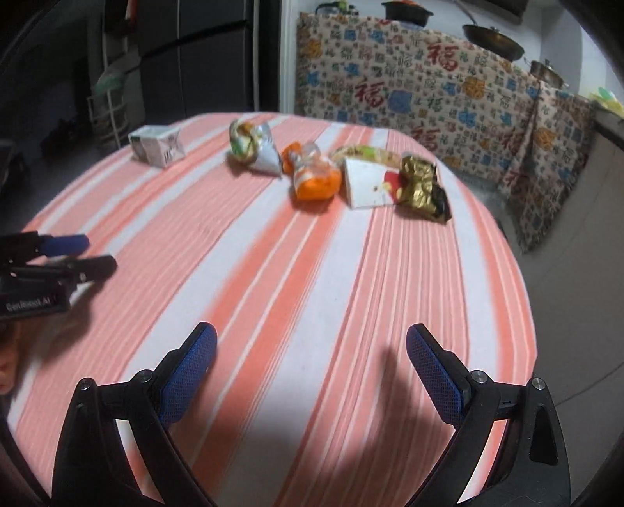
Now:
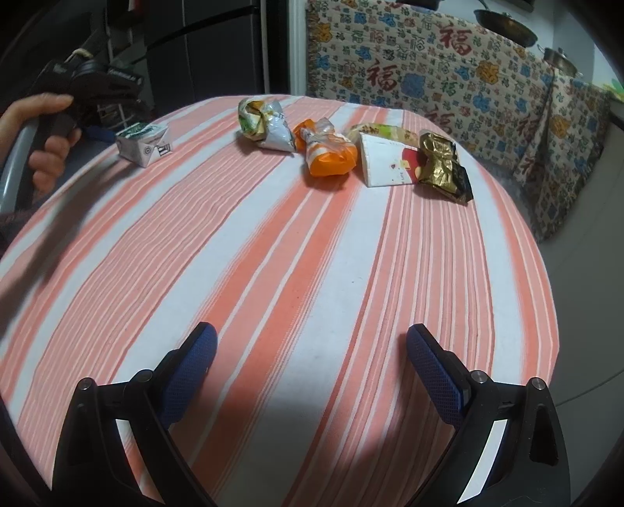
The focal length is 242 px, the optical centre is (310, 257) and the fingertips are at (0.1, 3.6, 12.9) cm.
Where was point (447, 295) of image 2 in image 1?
[423, 310]
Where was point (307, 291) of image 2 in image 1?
[293, 308]
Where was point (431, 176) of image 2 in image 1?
[411, 198]
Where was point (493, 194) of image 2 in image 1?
[472, 212]
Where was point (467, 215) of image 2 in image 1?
[445, 234]
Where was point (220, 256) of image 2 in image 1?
[213, 275]
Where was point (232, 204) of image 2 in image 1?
[224, 226]
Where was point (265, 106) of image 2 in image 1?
[255, 128]
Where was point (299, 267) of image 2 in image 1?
[286, 285]
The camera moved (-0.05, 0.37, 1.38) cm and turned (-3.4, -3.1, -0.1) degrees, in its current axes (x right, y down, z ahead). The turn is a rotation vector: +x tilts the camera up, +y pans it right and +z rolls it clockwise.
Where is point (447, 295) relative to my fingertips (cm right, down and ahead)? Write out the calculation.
Match in image 1: (423, 310)
Lens distortion: too large to triangulate
Estimated depth ≈ 12.8 cm
Right of the camera ≈ 8.3 cm
Down from the camera ≈ 2.3 cm
From the fingertips = (right, down, depth) - fingertips = (8.3, 2.3, 12.8) - (0.1, 3.6, 12.9) = (8.2, -1.3, -0.1) cm
Would closing now pinch that exact spot? no
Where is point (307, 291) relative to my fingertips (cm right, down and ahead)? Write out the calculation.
Match in image 1: (293, 308)
Lens distortion: small
Corrected for the turn = (293, 308) rotated by (3.4, 3.1, 0.1) degrees = (306, 293)
Shift in y = 293 - 291 = 2 px, too small to triangulate
Estimated depth ≈ 13.3 cm
Right of the camera = (x - centre x) × depth / focal length = (307 - 310) × 13.3 / 242 = -0.2 cm
Down from the camera = (y - centre y) × depth / focal length = (291 - 257) × 13.3 / 242 = 1.9 cm
From the fingertips = (right, down, depth) - fingertips = (-0.2, 1.9, 13.3) - (0.1, 3.6, 12.9) = (-0.3, -1.7, 0.4) cm
Would closing now pinch that exact spot? maybe
